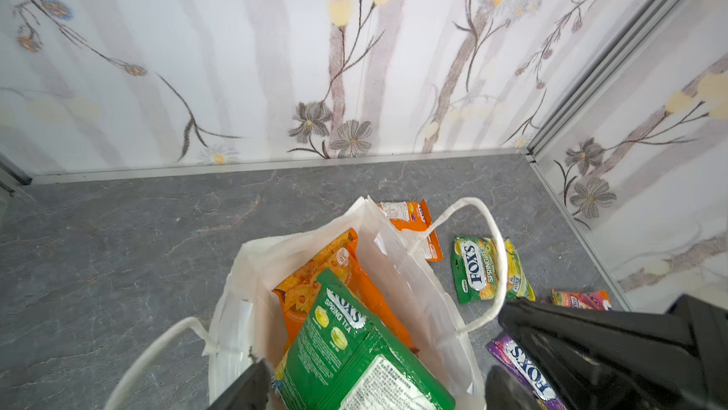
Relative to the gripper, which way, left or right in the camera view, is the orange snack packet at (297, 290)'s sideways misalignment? Left.
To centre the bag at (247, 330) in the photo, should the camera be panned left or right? Left.
